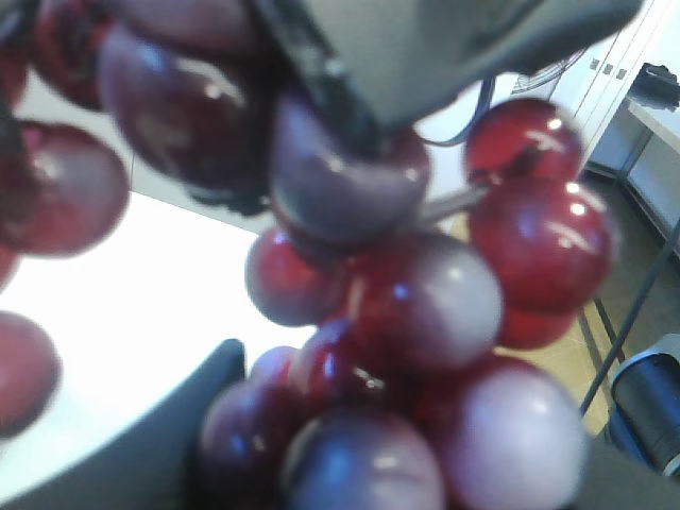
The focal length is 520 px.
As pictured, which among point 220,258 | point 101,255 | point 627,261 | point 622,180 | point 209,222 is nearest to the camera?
point 101,255

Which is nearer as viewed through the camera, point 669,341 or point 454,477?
point 454,477

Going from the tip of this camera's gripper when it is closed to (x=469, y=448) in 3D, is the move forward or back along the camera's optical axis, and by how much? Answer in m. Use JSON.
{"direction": "back", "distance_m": 0.052}

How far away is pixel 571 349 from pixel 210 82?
6.350ft

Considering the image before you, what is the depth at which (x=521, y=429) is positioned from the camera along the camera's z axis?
0.222 feet

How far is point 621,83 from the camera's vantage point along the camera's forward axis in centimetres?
221.8

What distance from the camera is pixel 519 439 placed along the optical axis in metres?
0.067

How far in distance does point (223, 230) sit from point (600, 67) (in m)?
2.058

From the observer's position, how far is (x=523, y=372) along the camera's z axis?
7.4 centimetres

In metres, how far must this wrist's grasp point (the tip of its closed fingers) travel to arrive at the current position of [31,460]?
0.368

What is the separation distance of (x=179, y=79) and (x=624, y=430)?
43.6 centimetres

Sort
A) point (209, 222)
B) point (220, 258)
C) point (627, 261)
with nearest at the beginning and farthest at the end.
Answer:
point (220, 258), point (209, 222), point (627, 261)

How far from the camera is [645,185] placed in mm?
3079

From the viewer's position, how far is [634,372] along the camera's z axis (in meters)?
0.400

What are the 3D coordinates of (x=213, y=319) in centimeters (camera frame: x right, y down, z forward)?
(-13.4, 8.6, 54.9)

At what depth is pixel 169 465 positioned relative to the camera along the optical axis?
7.2 cm

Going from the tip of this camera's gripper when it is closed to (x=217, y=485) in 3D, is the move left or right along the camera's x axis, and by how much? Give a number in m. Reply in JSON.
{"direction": "left", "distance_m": 0.020}

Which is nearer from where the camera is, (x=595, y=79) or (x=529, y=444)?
(x=529, y=444)

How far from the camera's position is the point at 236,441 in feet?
0.254

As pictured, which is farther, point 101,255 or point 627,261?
point 627,261

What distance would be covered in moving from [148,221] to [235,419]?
2.059ft

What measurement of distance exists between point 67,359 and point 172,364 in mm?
88

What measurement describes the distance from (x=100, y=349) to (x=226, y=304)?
136 millimetres

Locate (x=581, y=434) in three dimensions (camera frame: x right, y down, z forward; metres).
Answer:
(0.033, 0.027, 0.073)

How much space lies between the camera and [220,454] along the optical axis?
0.253 feet

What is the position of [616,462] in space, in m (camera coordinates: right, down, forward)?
(0.038, 0.031, 0.072)

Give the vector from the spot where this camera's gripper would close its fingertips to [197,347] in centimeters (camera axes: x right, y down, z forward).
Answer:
(-14.2, 7.6, 39.1)
